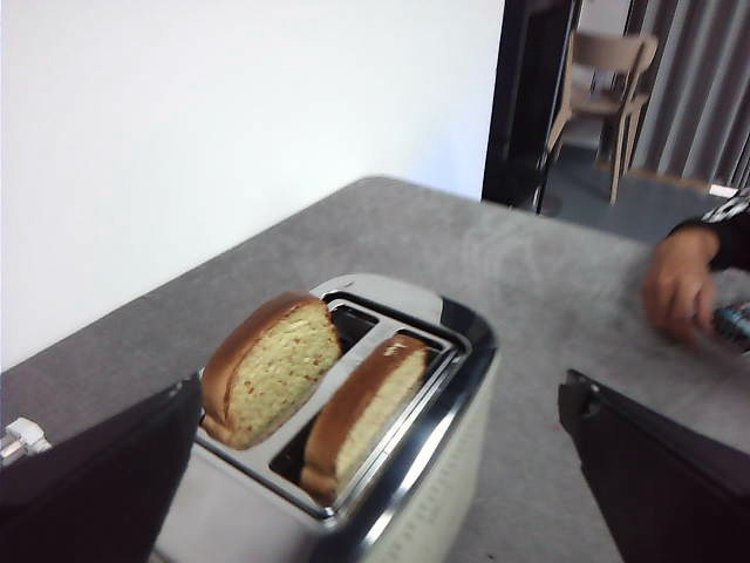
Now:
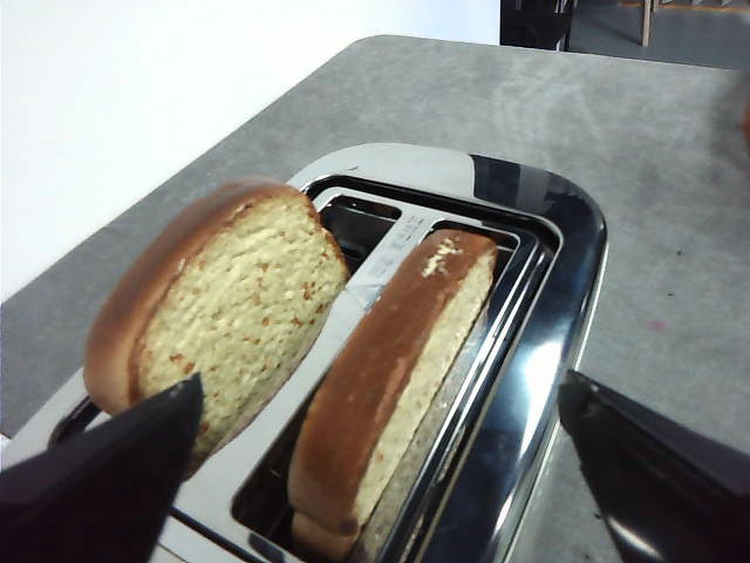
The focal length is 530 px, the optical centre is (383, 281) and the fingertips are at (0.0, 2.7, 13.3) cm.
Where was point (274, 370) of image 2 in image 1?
[290, 404]
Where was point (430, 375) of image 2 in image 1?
[382, 408]
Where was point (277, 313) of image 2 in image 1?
[298, 370]
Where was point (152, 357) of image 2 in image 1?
[238, 380]
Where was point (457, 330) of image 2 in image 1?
[399, 388]
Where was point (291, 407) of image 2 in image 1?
[300, 423]
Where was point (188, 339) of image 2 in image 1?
[254, 374]
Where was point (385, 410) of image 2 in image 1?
[358, 415]
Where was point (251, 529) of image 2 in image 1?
[279, 474]
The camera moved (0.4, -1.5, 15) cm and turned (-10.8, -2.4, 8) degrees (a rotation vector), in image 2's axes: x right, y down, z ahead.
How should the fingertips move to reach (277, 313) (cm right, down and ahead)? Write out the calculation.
Match in image 1: (298, 370)
Lens distortion: small
Corrected for the turn = (298, 370) rotated by (10.8, 2.4, -8) degrees = (328, 279)
Shift in x = 328 - 277 = 51 px
Pixels from centre = 328 - 383 = -55 px
Depth = (focal length * move right - pixels from centre * move ahead) / shift = (530 * 0.4 - (-55) * 15) / 51 = (212 - (-825)) / 51 = 1037 / 51 = 20.3 cm
Right of the camera = (x - centre x) * depth / focal length = (277 - 383) * 20.3 / 530 = -4.1 cm
Down from the camera = (y - centre y) * depth / focal length = (313 - 281) * 20.3 / 530 = 1.2 cm
Offset = (right, down, depth) - fingertips = (-4.1, 1.2, 20.3) - (0.0, 2.7, 13.3) = (-4.1, -1.5, 7.0) cm
Between the fingers? no
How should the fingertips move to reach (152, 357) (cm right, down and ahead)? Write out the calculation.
Match in image 1: (238, 380)
Lens distortion: small
Corrected for the turn = (238, 380) rotated by (10.8, 2.4, -8) degrees = (272, 296)
Shift in x = 272 - 152 = 120 px
Pixels from centre = 272 - 383 = -111 px
Depth = (focal length * move right - pixels from centre * move ahead) / shift = (530 * 0.4 - (-111) * 15) / 120 = (212 - (-1665)) / 120 = 1877 / 120 = 15.6 cm
Right of the camera = (x - centre x) * depth / focal length = (152 - 383) * 15.6 / 530 = -6.8 cm
Down from the camera = (y - centre y) * depth / focal length = (357 - 281) * 15.6 / 530 = 2.2 cm
Offset = (right, down, depth) - fingertips = (-6.8, 2.2, 15.6) - (0.0, 2.7, 13.3) = (-6.8, -0.5, 2.3) cm
Between the fingers? no
